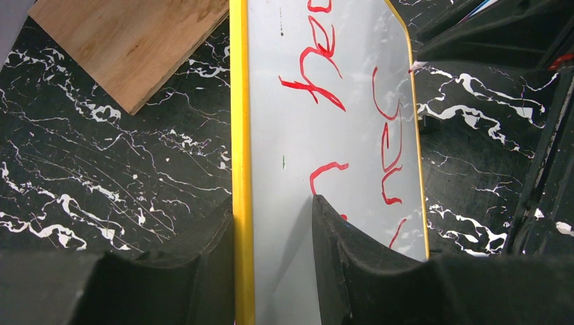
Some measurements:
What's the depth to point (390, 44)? roughly 27.6 centimeters
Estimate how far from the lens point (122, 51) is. roughly 38.7 centimeters
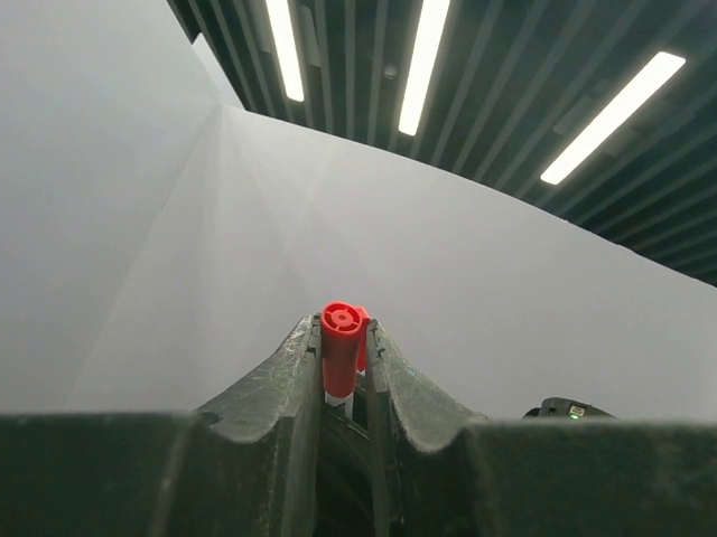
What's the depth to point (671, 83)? roughly 229.6 centimeters
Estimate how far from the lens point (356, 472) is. roughly 17.6 centimeters
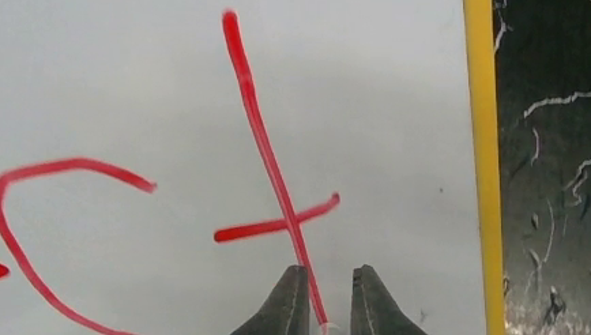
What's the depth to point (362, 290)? roughly 12.2 centimeters
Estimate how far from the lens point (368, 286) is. roughly 12.5 centimeters
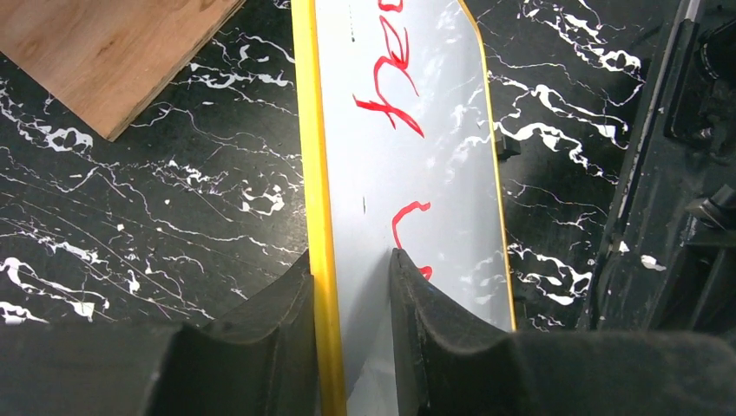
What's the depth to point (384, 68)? roughly 15.7 centimeters
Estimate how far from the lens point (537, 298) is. roughly 36.3 centimeters
